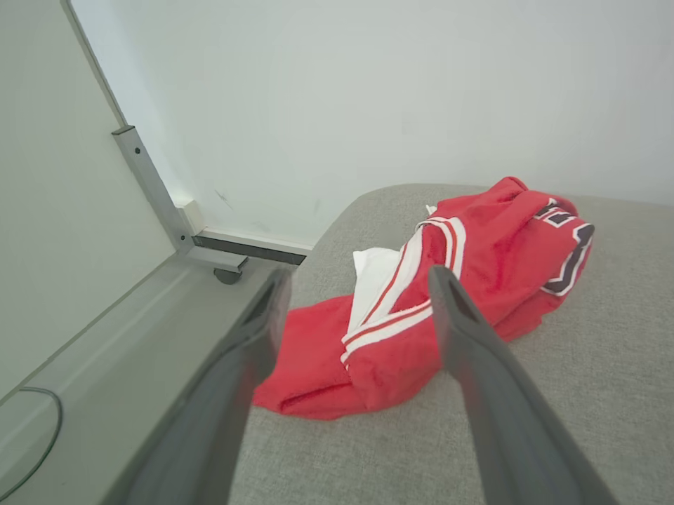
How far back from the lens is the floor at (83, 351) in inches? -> 27.9 inches
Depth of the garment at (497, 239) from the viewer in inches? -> 8.3 inches
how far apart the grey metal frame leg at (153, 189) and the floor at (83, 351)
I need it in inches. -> 14.8 inches
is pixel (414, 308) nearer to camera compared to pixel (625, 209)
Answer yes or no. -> yes
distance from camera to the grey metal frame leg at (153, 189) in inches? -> 31.2 inches
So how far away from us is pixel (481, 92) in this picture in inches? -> 19.3 inches
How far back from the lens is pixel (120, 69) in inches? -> 30.5 inches
